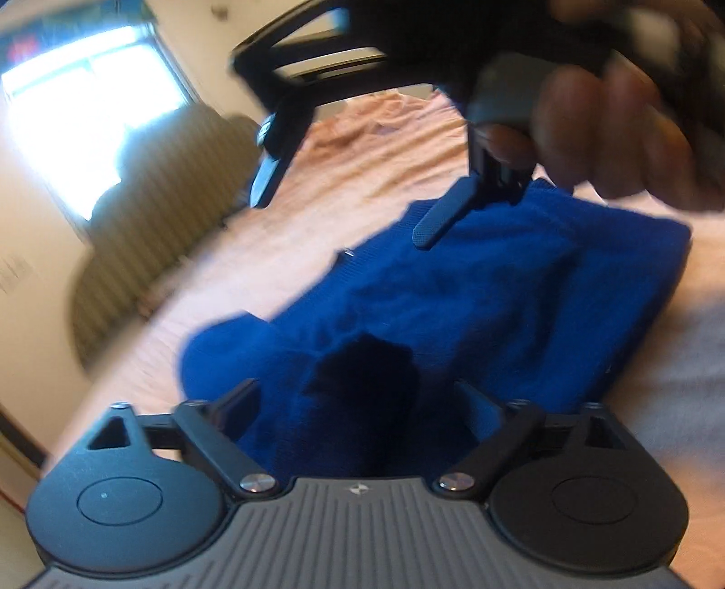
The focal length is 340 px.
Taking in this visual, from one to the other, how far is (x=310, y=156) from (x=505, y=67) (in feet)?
3.034

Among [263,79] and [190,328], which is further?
[190,328]

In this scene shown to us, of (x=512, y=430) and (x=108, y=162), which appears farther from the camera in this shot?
(x=108, y=162)

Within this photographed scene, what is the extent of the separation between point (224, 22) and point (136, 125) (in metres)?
1.375

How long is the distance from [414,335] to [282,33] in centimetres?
16.5

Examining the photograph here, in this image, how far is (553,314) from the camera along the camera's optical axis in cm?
15.5

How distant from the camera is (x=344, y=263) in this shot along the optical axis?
1.024 ft

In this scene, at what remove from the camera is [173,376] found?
0.349 meters

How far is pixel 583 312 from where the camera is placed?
14.3cm

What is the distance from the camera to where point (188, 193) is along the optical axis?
1.510m

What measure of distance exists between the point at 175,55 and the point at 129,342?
5.859 feet

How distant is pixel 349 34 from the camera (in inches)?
3.80

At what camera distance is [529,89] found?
8.1 centimetres

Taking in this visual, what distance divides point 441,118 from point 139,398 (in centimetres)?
73.5

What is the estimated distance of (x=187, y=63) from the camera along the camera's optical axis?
1586 mm

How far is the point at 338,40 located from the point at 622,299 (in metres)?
0.174

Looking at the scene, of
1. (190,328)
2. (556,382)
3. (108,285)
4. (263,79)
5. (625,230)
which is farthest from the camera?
(108,285)

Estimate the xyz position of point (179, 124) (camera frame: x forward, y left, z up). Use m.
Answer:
(1.490, 0.972, 0.964)

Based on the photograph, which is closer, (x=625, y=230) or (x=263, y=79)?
(x=263, y=79)

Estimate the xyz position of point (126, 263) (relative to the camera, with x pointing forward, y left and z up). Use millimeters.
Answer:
(1219, 999, 158)

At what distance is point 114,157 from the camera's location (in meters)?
1.209

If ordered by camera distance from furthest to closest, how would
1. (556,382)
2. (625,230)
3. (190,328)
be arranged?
1. (190,328)
2. (625,230)
3. (556,382)

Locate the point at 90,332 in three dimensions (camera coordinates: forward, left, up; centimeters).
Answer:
(105.0, 107.2, -12.8)
